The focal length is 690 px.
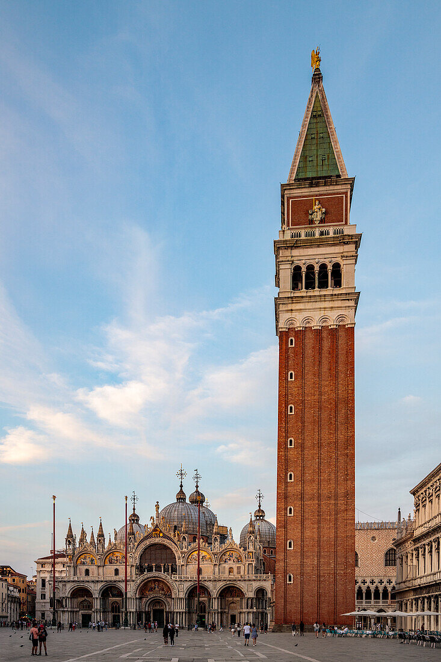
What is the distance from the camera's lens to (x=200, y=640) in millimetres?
50875

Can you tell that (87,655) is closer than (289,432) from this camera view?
Yes

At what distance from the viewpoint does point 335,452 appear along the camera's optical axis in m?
60.0

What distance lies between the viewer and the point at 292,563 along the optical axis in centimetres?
5803

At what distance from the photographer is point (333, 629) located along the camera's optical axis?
53625mm

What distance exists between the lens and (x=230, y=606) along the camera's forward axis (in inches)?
3120

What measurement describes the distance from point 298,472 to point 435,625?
54.2 ft

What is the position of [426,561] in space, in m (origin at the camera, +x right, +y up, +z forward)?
(15.99, -17.89, 53.84)

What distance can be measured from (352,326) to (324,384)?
19.5ft

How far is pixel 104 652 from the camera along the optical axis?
31922 millimetres

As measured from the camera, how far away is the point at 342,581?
5662 centimetres

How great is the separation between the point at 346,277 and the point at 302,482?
1902 cm

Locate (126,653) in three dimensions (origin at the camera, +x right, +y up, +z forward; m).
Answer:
(-4.24, -14.49, 31.09)

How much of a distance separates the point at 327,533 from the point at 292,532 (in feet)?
9.64

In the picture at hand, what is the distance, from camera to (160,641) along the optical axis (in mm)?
47719

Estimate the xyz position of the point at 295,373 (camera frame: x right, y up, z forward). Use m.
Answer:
(6.85, -3.86, 63.09)

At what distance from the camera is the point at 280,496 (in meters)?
59.7

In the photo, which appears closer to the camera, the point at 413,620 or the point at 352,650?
the point at 352,650

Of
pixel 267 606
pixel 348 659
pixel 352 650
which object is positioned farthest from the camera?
pixel 267 606

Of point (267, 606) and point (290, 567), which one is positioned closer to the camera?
point (290, 567)

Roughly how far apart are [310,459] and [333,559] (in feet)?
27.7

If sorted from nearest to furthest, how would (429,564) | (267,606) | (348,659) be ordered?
(348,659) → (429,564) → (267,606)

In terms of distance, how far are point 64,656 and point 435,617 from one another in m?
30.4
